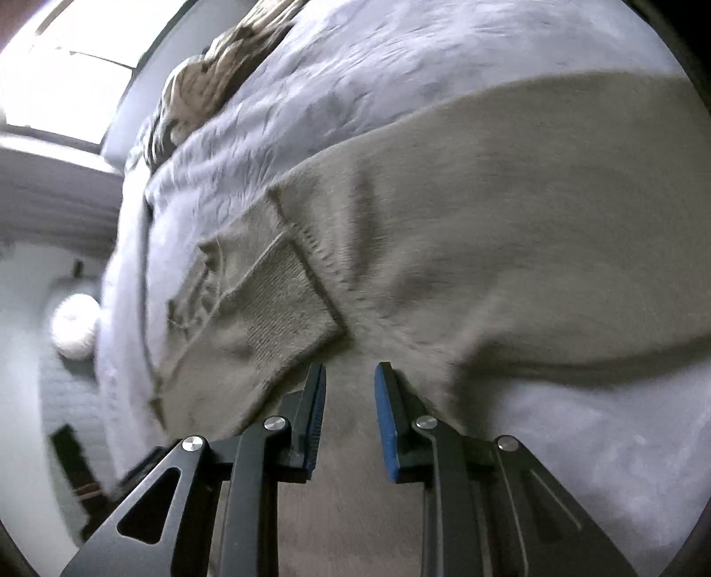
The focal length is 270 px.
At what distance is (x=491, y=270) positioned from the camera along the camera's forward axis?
0.097 metres

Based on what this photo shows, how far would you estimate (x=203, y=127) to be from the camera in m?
0.274

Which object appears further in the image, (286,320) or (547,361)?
(286,320)

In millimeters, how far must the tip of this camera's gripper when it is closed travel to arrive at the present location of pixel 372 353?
14

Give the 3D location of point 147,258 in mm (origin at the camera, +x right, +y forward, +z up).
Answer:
(-443, 469, 90)

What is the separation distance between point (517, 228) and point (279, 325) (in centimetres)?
14.1

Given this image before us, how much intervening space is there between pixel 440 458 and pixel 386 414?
0.092ft

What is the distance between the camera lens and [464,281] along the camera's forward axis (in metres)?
0.104

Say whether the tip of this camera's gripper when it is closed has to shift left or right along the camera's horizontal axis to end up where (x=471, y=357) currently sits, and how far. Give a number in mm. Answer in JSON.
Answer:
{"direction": "right", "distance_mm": 48}

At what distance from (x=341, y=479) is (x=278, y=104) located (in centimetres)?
28.0

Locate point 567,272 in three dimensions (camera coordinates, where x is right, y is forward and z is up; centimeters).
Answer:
(8.1, 7.6, 1.0)

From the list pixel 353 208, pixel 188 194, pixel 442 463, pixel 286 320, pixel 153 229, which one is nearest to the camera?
pixel 442 463

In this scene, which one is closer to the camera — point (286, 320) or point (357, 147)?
point (357, 147)

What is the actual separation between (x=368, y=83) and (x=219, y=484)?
221 mm

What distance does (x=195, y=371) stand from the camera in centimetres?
23.7

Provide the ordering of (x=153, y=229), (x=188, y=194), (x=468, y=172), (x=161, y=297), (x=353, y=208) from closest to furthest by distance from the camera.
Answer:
1. (x=468, y=172)
2. (x=353, y=208)
3. (x=188, y=194)
4. (x=161, y=297)
5. (x=153, y=229)

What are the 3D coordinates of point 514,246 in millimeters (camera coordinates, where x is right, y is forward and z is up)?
(65, 91, 21)

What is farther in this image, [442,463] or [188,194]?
[188,194]

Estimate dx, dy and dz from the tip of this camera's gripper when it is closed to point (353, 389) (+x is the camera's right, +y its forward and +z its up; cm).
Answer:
(0.1, 0.3, -0.9)

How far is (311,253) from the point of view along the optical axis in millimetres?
157

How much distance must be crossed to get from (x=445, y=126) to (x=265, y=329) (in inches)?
6.34

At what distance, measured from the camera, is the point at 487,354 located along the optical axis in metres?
0.094

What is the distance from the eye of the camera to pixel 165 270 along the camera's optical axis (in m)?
0.352

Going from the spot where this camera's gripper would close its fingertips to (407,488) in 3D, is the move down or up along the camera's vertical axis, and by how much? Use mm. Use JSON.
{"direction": "down", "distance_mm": 53}

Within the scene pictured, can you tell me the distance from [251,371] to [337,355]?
0.243 ft

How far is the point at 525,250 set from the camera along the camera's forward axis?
0.088 meters

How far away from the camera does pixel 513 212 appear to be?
3.57 inches
